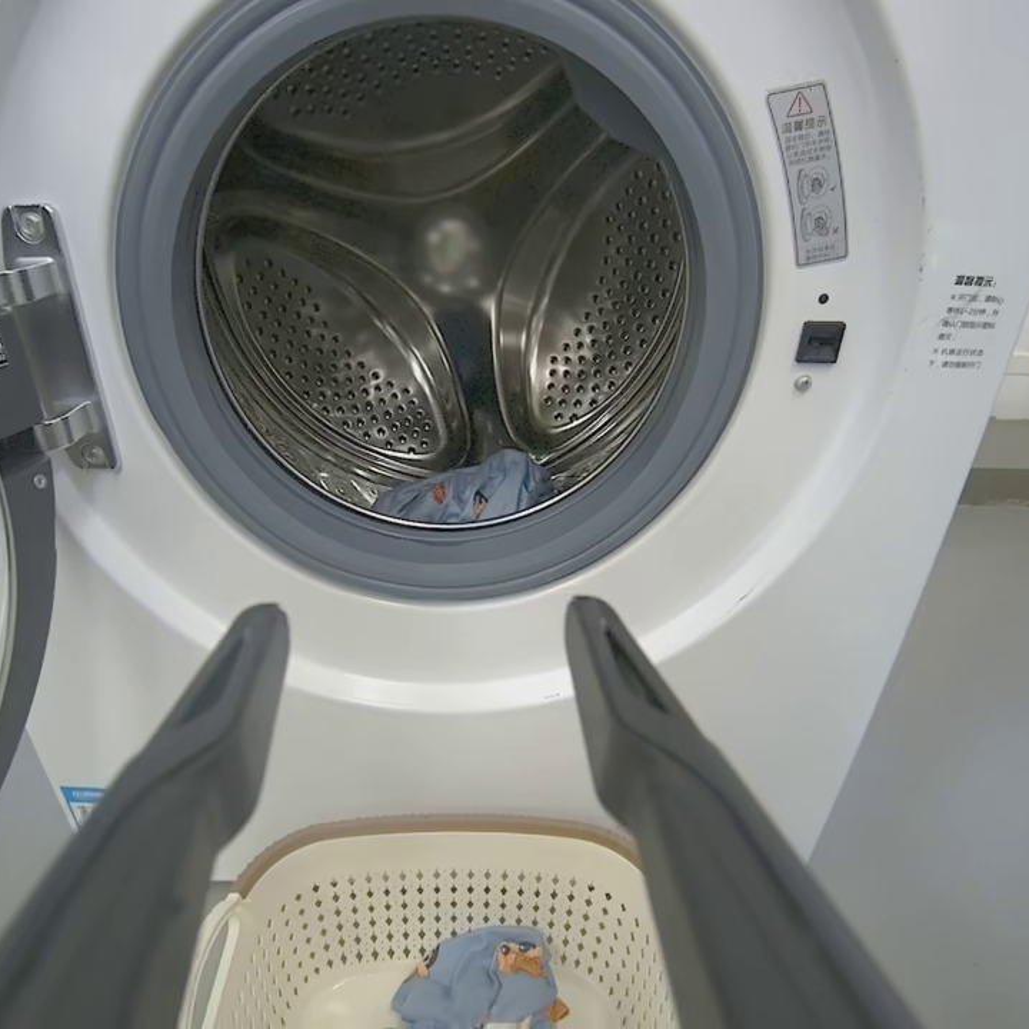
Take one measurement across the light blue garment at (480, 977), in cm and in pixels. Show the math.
Real size ≈ 9.9 cm
Edges: (410, 977), (553, 977)
Size in pixels = 553 − 410 = 143 px
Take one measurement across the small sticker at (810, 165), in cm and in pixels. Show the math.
Real size ≈ 7.9 cm
Edges: (796, 87), (828, 260)
Size in pixels = √((828 − 796)² + (260 − 87)²) = 176 px
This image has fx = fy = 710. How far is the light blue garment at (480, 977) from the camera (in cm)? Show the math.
Distance = focal length × real size / size in pixels = 710 × 9.9 / 143 = 49.2 cm
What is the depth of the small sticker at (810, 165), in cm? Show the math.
Distance = focal length × real size / size in pixels = 710 × 7.9 / 176 = 31.9 cm
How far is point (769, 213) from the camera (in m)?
0.33
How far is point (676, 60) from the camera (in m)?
0.30
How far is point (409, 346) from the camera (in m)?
0.69
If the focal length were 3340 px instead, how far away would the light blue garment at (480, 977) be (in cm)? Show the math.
Distance = focal length × real size / size in pixels = 3340 × 9.9 / 143 = 231.2 cm
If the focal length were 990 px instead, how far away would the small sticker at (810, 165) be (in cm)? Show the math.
Distance = focal length × real size / size in pixels = 990 × 7.9 / 176 = 44.4 cm
